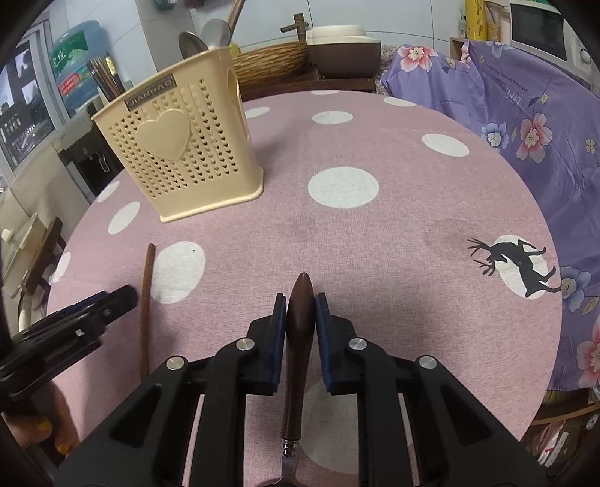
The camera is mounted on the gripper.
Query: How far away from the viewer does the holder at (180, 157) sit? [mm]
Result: 184
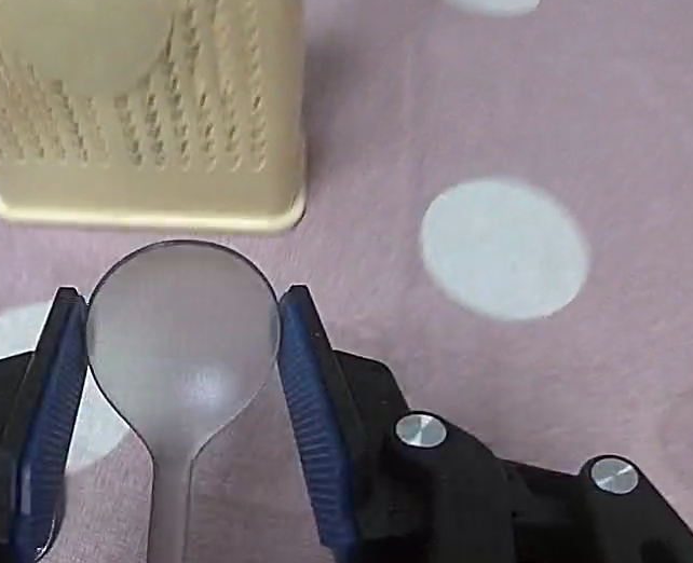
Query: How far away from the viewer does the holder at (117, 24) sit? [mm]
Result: 175
